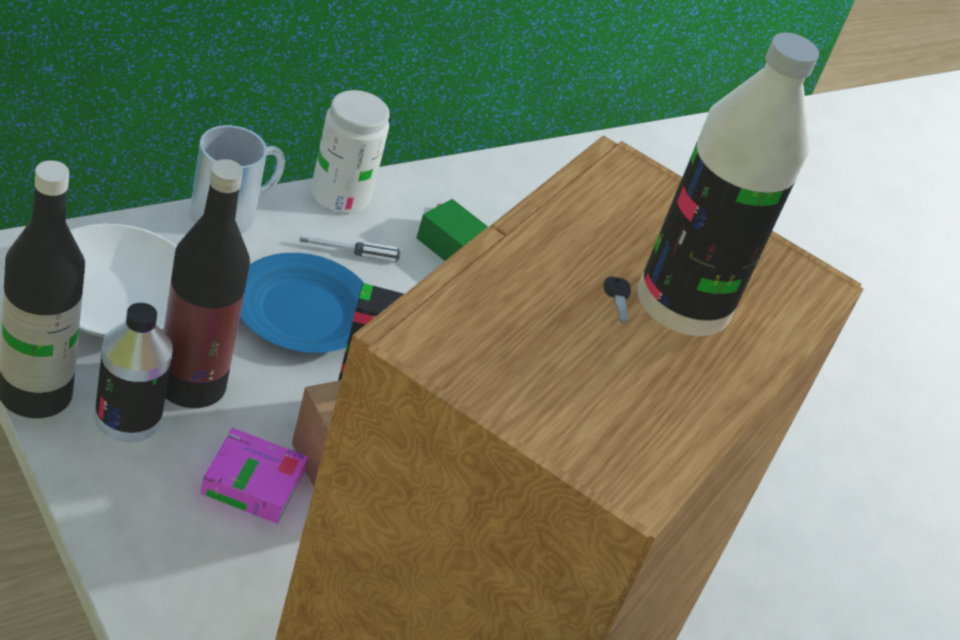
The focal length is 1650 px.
<question>what is distance of the jar at column 350, row 151 to the camera
[m] Round it. Leave out the unit.</question>
<answer>2.0</answer>
<question>Kindly provide the distance between the bottle at column 133, row 376 and the screwdriver at column 360, row 249. [m] Round it. Leave out the unit.</question>
<answer>0.4</answer>
<question>Find the depth of the screwdriver at column 360, row 249. [m] Round it. Leave out the unit.</question>
<answer>2.0</answer>
